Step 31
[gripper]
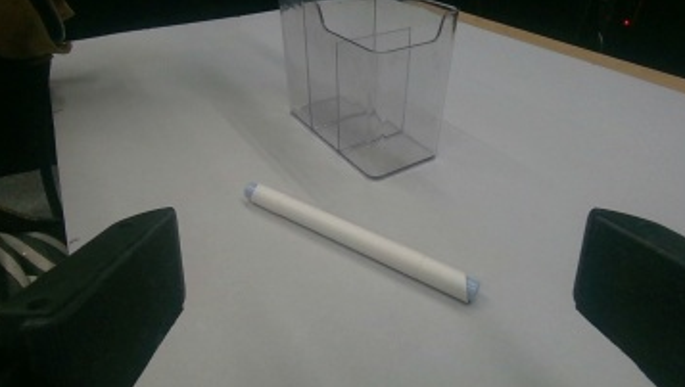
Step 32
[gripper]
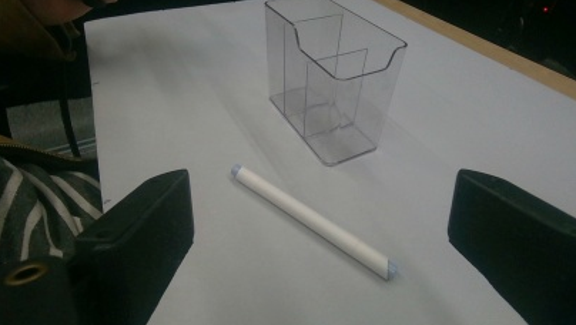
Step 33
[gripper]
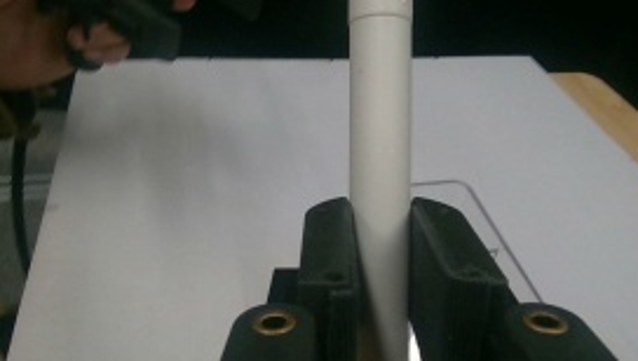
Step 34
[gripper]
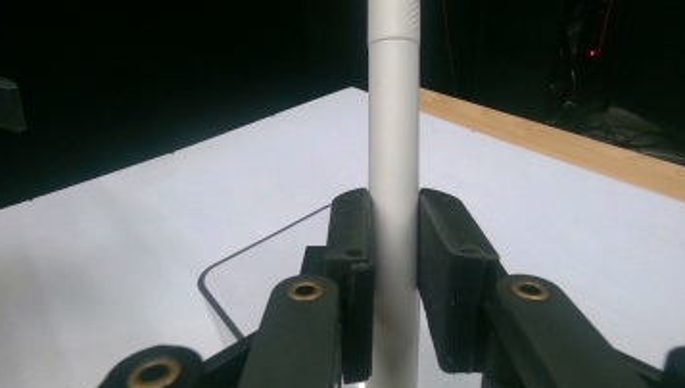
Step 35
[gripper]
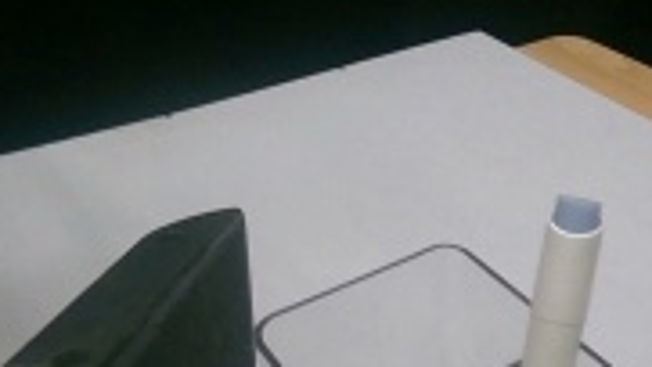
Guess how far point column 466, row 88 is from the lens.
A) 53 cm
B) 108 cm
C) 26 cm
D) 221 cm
A)
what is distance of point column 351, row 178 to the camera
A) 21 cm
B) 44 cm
B)
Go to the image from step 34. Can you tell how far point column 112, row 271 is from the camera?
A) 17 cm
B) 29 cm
B)
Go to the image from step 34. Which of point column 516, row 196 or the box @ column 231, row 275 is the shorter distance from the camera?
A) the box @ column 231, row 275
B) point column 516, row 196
A)
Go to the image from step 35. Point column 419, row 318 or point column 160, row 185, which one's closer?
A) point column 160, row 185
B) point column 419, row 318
B)
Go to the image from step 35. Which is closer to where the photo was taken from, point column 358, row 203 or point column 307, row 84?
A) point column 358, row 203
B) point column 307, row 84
A)
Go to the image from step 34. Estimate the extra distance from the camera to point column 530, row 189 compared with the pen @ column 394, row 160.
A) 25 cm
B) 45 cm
A)
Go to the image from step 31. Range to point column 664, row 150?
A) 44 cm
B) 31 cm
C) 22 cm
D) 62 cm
B)
